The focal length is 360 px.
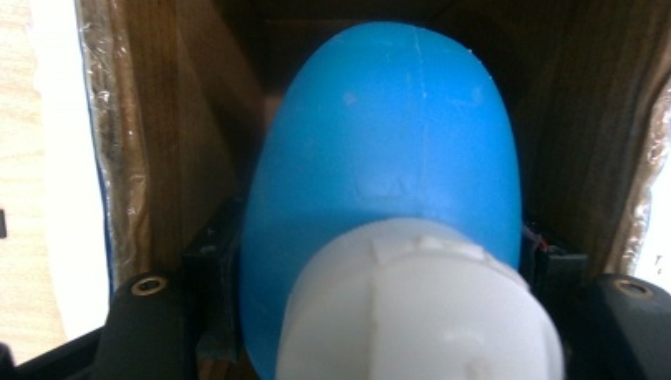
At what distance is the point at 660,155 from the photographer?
0.067 metres

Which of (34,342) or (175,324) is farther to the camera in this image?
(34,342)

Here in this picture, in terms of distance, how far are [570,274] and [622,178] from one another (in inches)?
0.84

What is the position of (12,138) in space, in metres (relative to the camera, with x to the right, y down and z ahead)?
(-0.201, -0.032, 0.218)

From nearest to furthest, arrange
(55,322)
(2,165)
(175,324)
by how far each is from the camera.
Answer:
1. (175,324)
2. (2,165)
3. (55,322)

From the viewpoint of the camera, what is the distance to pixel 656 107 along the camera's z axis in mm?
65

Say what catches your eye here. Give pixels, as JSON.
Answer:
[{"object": "white cap", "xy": [417, 316]}, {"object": "blue bottle", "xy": [382, 150]}]

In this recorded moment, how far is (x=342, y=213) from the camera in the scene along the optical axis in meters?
0.068

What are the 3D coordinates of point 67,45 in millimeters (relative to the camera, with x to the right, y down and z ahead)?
(-153, -82, 200)

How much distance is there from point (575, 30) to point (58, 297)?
30.5cm

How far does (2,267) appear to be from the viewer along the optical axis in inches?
9.33

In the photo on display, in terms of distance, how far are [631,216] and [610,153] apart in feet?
0.044

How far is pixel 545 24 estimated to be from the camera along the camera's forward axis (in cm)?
9.7

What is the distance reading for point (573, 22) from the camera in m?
0.086

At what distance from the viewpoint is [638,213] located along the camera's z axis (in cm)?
6.9

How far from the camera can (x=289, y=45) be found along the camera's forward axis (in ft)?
0.667

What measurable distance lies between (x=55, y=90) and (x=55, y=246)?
9.9 cm
